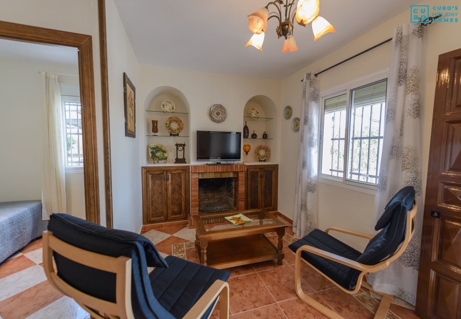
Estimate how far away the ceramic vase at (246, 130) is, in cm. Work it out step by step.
Edge pixels: (245, 121), (245, 138)
Real span ≈ 34.2 cm
Span in the image = 138 - 121 = 17 px
Focal length ≈ 180 px
Depth = focal length × real span / span in the image = 180 × 34.2 / 17 = 362.1 cm
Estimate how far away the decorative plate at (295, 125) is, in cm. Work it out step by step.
Edge pixels: (296, 117), (295, 131)
Real span ≈ 25.5 cm
Span in the image = √((296 - 295)² + (131 - 117)²) = 14 px
Depth = focal length × real span / span in the image = 180 × 25.5 / 14 = 327.9 cm
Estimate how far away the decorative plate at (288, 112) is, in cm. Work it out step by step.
Edge pixels: (288, 105), (288, 119)
Real span ≈ 25.9 cm
Span in the image = 119 - 105 = 14 px
Depth = focal length × real span / span in the image = 180 × 25.9 / 14 = 333.0 cm
